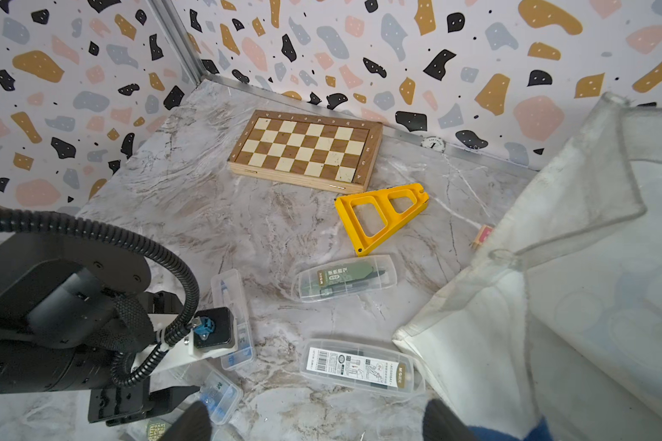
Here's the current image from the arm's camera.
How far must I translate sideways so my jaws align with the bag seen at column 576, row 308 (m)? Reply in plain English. For the fingers to line up with the bag seen at column 576, row 308, the hand should shift 0.256 m to the right.
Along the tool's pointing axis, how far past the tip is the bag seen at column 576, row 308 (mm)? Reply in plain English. The forward offset of the bag seen at column 576, row 308 from the gripper's fingertips along the tool axis is 170 mm.
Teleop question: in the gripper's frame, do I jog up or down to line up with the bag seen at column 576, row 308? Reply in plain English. To aim directly at the bag seen at column 576, row 308, the end effector must shift, in its own frame, down.
